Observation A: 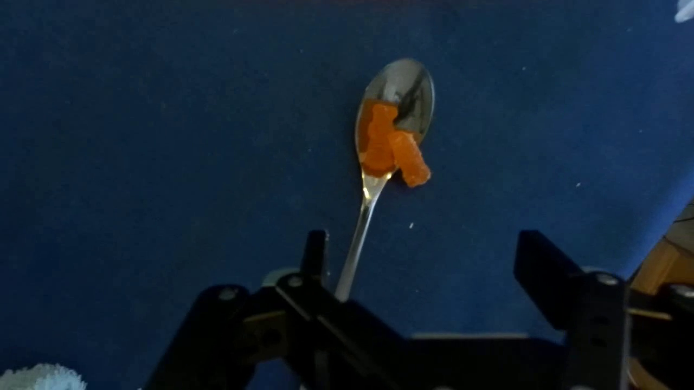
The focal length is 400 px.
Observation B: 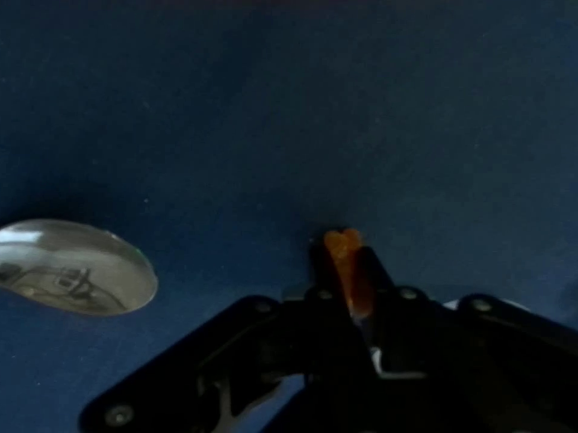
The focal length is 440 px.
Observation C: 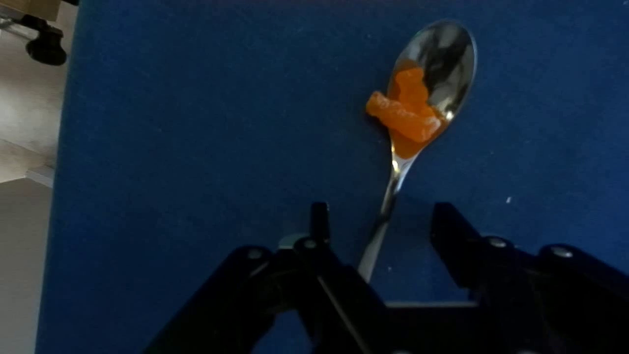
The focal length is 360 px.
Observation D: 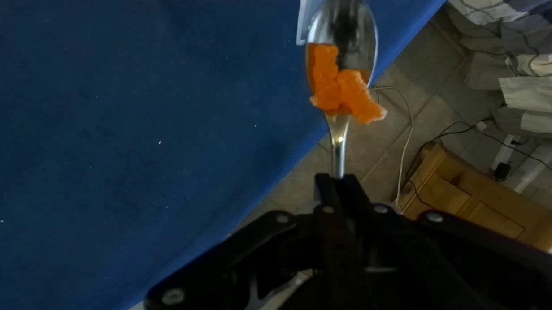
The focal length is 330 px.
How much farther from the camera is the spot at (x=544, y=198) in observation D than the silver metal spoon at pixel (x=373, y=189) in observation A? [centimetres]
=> 121.6 cm
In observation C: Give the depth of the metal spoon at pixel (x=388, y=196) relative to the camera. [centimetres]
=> 16.9 cm
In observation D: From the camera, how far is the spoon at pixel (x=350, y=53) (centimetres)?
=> 16.2 cm
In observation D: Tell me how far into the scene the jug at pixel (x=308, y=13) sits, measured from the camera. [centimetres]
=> 16.6 cm
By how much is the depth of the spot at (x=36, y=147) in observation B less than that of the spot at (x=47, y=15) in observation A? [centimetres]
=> 5.2 cm
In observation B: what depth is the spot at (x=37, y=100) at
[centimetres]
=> 11.6 cm
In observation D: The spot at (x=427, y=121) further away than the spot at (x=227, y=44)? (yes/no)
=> Yes
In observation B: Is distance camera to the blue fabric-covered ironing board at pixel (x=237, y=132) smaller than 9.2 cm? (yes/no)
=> No
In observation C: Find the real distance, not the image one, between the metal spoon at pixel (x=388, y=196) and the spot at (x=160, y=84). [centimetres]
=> 11.8 cm
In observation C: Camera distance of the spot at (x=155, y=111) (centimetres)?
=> 17.0 cm
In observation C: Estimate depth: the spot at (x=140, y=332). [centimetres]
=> 19.1 cm
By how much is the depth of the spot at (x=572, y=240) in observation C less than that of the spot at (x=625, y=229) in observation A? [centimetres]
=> 3.9 cm
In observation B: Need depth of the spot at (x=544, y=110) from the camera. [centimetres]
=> 17.2 cm
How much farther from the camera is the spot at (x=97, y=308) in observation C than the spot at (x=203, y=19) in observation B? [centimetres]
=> 7.1 cm
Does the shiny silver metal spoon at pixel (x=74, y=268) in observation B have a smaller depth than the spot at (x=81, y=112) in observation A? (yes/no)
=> Yes
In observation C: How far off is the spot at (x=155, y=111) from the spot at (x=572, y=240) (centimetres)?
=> 20.4 cm
